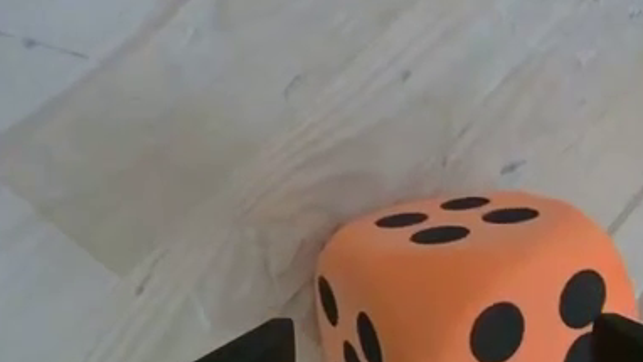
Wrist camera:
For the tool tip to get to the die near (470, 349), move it 1 centimetre right, 1 centimetre down and 2 centimetres forward.
